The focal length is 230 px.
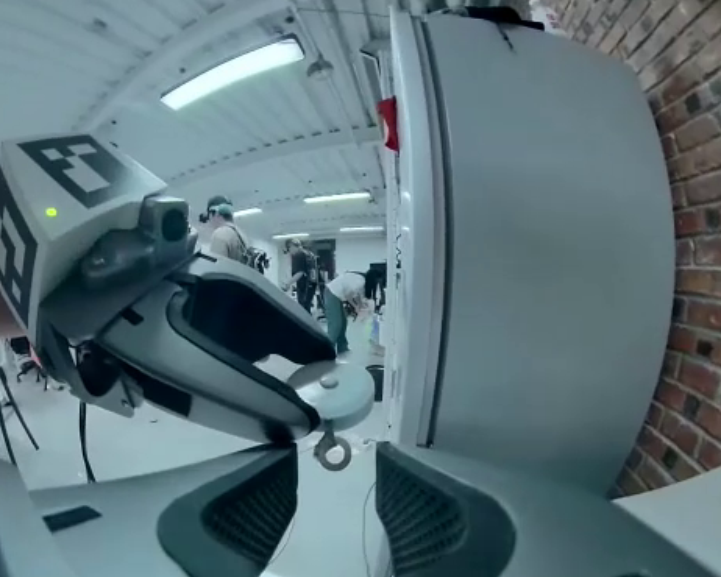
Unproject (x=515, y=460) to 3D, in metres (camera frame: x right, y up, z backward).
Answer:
(0.296, -0.298, -0.324)

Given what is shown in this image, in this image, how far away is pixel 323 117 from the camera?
2.495 meters

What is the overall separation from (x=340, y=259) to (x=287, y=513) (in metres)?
4.692

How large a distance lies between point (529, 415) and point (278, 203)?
191.33 inches

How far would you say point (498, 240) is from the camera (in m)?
0.325

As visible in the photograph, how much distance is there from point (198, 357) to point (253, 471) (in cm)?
5.1

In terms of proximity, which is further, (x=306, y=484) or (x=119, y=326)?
(x=306, y=484)

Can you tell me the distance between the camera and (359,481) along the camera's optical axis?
0.958 metres

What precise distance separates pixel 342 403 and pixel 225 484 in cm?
7.0

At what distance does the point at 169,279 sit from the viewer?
104mm

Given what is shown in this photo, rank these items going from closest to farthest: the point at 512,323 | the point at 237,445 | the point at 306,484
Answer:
the point at 512,323, the point at 306,484, the point at 237,445

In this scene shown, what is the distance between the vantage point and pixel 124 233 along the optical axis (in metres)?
0.082

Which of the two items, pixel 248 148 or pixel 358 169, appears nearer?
pixel 248 148

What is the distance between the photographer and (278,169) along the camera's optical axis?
3.329m

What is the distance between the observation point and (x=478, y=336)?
333 millimetres

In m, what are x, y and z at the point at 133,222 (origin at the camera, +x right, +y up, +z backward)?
(-0.108, 0.038, -0.086)

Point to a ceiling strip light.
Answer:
(233, 70)

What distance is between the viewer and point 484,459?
0.333 m
